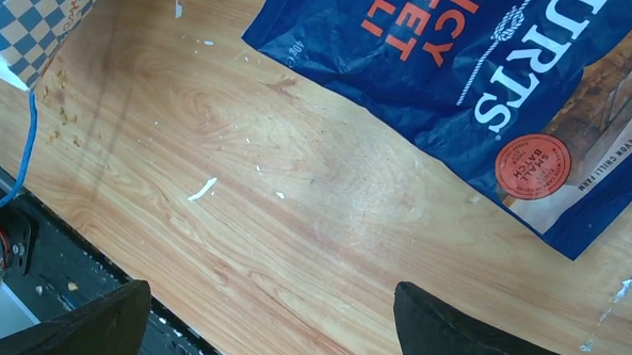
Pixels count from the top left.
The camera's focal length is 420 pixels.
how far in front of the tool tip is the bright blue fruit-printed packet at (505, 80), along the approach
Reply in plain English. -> Ignoring sideways offset, the bright blue fruit-printed packet at (505, 80) is ahead of the fingertips along the gripper's pointing direction by 87 mm.
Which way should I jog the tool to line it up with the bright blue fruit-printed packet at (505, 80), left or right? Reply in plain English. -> Measured against the claw, the bright blue fruit-printed packet at (505, 80) lies right.
